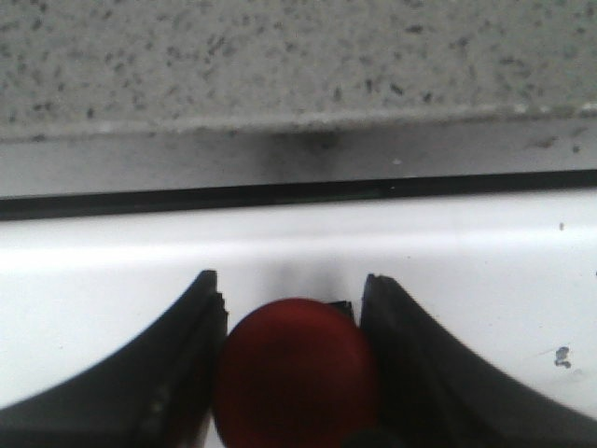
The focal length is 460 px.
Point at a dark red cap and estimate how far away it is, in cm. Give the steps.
Pixel: (295, 371)
Edge pixels: (216, 373), (375, 373)
Apparent size = 375 - 216 = 159 px
Actual size ~ 3.5 cm
Distance from the camera = focal length * actual size / apparent size = 460 * 3.5 / 159 = 10.1 cm
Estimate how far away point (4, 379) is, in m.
0.172
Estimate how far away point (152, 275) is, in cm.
18.2
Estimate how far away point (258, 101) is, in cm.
9.5
